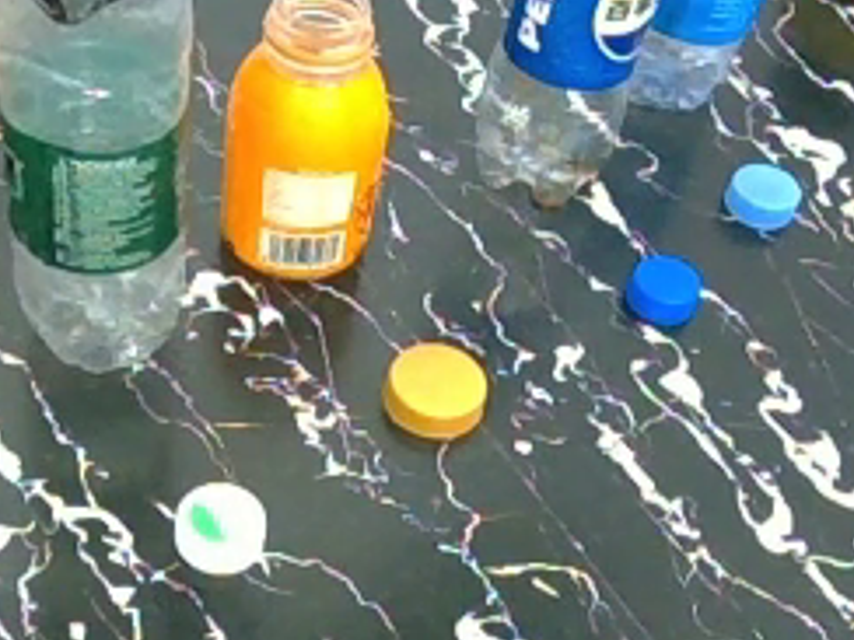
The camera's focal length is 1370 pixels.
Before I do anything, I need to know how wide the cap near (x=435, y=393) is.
I'd put it at 1.6in.

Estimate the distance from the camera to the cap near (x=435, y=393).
20.9in.

